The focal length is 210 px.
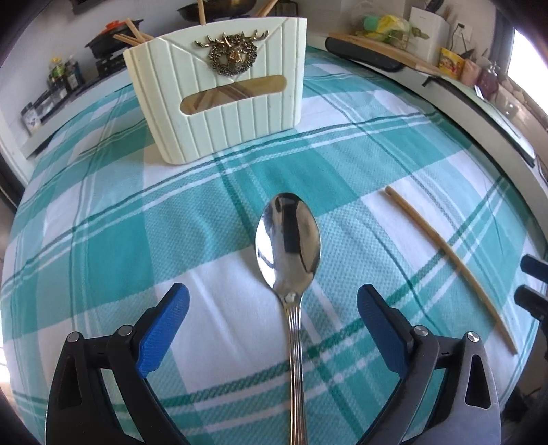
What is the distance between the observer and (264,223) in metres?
0.127

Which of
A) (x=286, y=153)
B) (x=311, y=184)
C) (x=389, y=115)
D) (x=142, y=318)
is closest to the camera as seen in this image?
(x=142, y=318)

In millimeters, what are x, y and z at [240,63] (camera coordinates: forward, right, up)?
(127, -25, 127)

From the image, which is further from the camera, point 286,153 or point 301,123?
point 301,123

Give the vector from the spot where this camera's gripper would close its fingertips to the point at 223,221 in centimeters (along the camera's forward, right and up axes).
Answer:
(1.9, -3.5, 3.8)

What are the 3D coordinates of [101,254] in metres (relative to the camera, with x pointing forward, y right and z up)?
(0.135, -0.144, -0.024)

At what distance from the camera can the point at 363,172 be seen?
0.582 ft

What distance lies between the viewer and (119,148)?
21.5 centimetres

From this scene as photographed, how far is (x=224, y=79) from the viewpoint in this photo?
13.6 centimetres

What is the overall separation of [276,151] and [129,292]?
17.3 centimetres

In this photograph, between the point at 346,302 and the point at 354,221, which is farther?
the point at 354,221

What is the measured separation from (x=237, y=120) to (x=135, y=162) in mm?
126

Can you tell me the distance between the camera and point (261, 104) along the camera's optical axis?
0.172 m

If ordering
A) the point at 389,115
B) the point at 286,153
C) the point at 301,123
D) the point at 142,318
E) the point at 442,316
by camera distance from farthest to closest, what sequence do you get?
the point at 389,115 → the point at 301,123 → the point at 286,153 → the point at 442,316 → the point at 142,318

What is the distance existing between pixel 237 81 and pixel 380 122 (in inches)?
7.59

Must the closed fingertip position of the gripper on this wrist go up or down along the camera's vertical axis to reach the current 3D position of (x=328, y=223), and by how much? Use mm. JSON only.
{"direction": "up", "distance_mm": 37}

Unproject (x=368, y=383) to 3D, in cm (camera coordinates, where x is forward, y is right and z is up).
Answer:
(8.9, 5.6, -9.1)

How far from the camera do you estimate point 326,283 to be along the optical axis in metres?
0.125

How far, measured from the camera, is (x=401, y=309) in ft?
0.366

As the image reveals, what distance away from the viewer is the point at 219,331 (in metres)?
0.109

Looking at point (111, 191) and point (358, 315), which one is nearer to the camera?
point (358, 315)

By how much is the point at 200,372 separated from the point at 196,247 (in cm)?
8.3

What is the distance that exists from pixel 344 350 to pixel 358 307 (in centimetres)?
2.7

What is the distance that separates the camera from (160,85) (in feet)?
0.379

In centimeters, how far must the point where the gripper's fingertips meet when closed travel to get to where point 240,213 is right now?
5.5

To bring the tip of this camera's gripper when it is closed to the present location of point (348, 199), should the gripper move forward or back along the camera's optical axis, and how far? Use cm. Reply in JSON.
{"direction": "forward", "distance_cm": 2.9}

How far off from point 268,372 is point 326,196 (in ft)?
0.429
